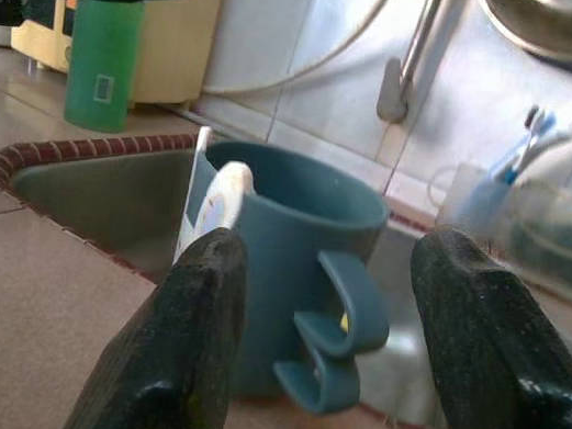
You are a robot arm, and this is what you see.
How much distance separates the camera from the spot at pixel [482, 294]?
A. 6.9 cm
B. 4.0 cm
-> A
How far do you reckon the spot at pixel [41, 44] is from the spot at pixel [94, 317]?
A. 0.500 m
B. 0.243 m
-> A
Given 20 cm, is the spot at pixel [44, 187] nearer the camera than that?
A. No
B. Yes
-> A
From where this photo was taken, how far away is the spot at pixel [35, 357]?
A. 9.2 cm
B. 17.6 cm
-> B
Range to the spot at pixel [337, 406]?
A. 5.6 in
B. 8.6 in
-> A
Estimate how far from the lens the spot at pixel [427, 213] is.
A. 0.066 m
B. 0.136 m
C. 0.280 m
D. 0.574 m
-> D
